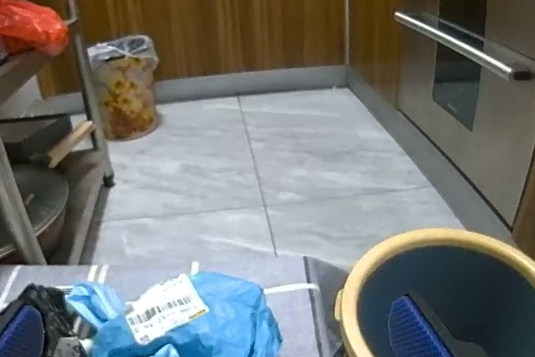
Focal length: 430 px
Q: will need to grip the barcode label at pixel <168, 305>, how wide is it
Say it as you would aloud.
A: Three inches
Q: What's the depth to the barcode label at pixel <168, 305>? Say it as you would aloud.
A: Sixteen inches
